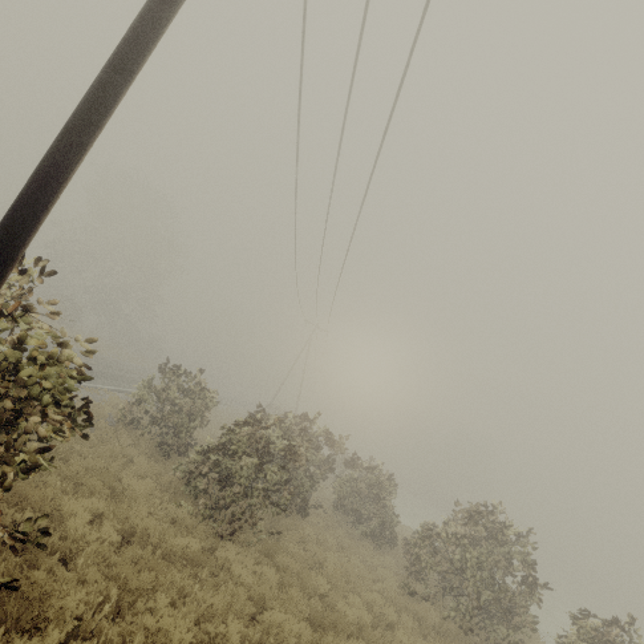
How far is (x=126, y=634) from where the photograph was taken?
5.03 m

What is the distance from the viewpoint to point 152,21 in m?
3.87

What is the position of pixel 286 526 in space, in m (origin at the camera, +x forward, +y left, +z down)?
(12.20, 1.10, 6.15)

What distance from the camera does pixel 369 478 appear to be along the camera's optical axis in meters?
16.7

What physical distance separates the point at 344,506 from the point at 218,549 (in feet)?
30.4

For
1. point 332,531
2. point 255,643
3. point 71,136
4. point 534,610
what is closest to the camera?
point 71,136

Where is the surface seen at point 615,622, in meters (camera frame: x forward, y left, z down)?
(10.02, -6.78, 7.04)

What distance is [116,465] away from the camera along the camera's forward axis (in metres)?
9.56

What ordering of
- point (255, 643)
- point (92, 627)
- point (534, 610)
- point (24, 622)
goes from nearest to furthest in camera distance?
point (24, 622)
point (92, 627)
point (255, 643)
point (534, 610)

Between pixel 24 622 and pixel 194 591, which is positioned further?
pixel 194 591

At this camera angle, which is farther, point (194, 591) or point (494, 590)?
point (494, 590)

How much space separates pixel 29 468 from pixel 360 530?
14.1 metres

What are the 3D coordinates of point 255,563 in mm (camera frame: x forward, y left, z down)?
(9117, 1521, 5492)

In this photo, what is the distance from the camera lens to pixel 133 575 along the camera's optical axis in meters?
5.72

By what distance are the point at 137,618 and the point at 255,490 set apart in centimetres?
416

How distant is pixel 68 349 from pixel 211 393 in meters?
10.3

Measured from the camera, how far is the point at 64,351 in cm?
413

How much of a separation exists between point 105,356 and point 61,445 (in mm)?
24817

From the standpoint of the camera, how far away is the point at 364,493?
16.2 m

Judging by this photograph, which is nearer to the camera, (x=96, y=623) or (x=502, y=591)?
(x=96, y=623)

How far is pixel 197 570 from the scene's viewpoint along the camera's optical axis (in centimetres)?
717

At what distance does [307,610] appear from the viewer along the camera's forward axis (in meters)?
8.00
